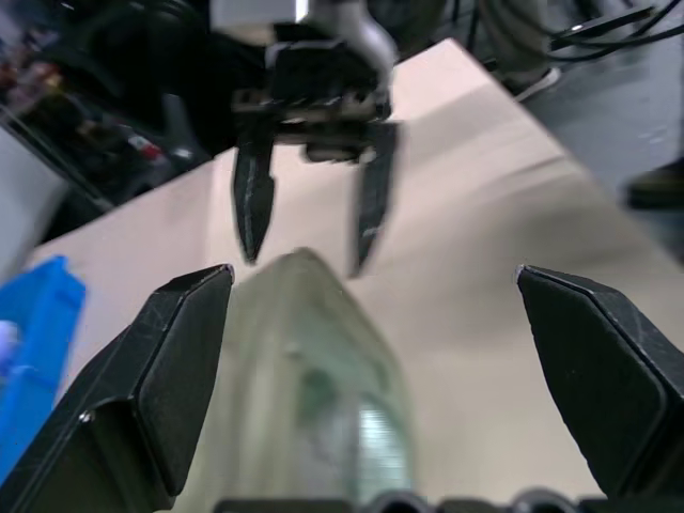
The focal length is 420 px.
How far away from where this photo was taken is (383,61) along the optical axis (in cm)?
19.1

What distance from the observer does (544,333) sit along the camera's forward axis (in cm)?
9.4

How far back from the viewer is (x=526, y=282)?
0.335ft

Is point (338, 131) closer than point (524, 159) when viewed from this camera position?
Yes

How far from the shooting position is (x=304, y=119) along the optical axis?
206mm

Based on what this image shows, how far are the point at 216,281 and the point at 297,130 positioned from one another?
13.9 cm

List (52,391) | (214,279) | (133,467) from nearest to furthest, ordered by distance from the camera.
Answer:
(133,467), (214,279), (52,391)

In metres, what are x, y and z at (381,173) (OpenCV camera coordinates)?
(0.019, -0.040, 0.198)

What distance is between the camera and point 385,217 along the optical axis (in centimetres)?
19.7

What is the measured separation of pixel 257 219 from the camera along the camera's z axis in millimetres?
220

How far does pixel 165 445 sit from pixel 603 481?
0.243ft

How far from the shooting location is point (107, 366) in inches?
2.48

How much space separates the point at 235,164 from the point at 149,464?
174 mm

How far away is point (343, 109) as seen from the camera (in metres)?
0.20

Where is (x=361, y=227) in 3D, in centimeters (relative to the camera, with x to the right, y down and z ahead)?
(0.9, -1.5, 19.7)

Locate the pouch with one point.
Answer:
[309, 362]

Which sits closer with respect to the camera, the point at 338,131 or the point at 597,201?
the point at 338,131

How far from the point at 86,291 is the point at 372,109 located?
512 millimetres
